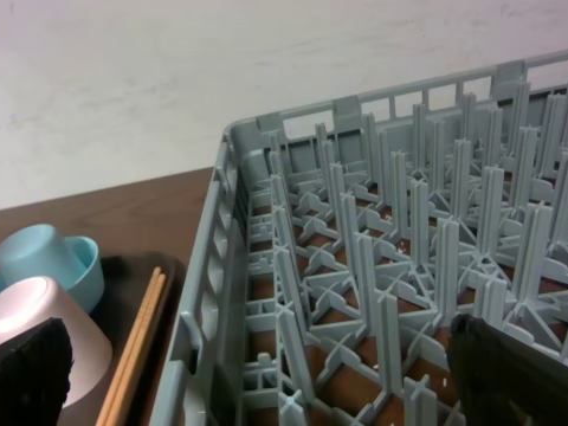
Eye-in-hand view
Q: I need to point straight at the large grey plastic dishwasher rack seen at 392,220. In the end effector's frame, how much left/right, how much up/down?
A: 13.7 centimeters right, 9.4 centimeters down
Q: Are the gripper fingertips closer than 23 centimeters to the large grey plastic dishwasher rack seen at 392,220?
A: no
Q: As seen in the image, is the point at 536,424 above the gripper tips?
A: no
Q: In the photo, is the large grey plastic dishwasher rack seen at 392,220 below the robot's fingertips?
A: no
